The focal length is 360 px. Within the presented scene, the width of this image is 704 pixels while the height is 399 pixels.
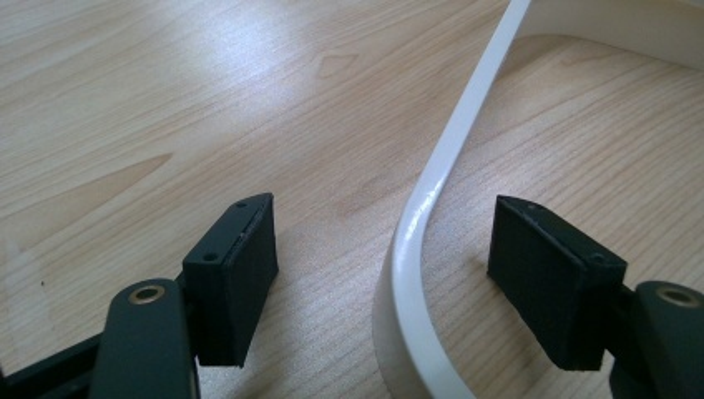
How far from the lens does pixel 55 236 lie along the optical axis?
111 millimetres

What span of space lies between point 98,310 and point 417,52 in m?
0.147

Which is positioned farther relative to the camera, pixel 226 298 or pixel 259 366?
pixel 259 366

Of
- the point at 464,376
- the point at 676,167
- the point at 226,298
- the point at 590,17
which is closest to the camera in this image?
the point at 226,298

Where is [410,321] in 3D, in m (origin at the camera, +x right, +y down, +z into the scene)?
(0.011, 0.023, 0.067)

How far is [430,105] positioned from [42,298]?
140mm

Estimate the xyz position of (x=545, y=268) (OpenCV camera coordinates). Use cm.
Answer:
(3.9, 1.4, 7.3)

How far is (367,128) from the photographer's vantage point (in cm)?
13.3

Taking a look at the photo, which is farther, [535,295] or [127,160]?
[127,160]

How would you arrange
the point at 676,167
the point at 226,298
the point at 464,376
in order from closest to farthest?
the point at 226,298, the point at 464,376, the point at 676,167

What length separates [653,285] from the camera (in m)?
0.062

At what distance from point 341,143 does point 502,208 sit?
0.063 metres

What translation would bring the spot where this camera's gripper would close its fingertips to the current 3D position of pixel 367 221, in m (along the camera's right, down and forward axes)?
(-0.005, 0.000, 0.001)

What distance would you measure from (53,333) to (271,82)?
108mm

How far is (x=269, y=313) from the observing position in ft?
0.328

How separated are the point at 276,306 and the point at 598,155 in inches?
4.77

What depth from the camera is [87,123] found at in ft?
0.439

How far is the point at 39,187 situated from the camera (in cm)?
12.0

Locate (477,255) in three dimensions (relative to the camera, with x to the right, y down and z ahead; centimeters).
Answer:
(3.8, 1.7, 10.9)

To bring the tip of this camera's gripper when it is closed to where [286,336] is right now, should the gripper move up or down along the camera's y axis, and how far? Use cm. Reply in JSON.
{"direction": "down", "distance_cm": 2.9}

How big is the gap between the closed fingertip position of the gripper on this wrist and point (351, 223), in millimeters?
10

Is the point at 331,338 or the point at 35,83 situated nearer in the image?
the point at 331,338

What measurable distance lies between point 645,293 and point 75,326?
0.433 feet

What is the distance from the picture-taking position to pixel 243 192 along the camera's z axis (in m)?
0.119

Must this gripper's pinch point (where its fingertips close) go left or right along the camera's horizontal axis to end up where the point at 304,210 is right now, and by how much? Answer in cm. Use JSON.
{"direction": "left", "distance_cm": 2.5}

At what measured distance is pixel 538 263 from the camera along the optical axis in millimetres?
75

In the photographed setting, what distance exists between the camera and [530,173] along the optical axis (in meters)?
0.123
